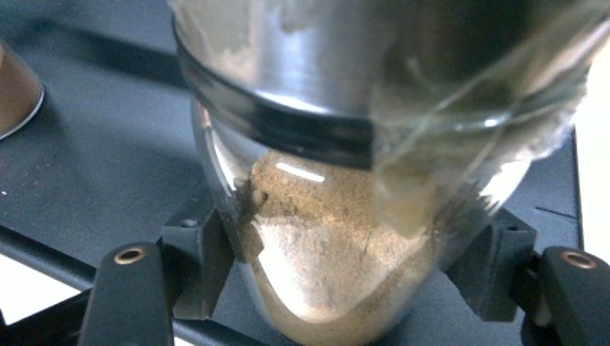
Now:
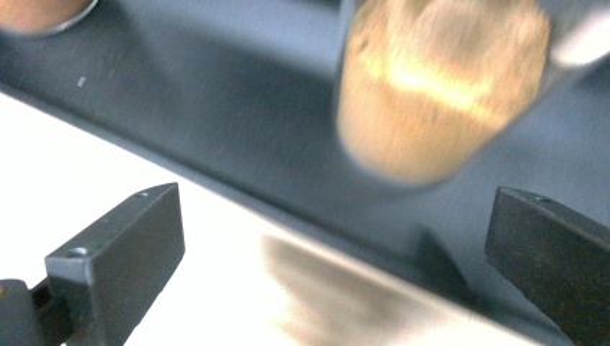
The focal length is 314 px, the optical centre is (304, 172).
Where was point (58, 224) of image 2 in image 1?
out of view
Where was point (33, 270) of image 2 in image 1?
out of view
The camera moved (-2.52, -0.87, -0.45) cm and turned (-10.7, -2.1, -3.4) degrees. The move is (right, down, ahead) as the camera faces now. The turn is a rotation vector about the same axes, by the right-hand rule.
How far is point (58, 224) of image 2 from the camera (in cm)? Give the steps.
In image 1: out of view, so can't triangulate
Depth by eye ≈ 18.7 cm
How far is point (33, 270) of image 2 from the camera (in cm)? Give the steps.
In image 1: out of view, so can't triangulate
Depth by eye ≈ 17.7 cm
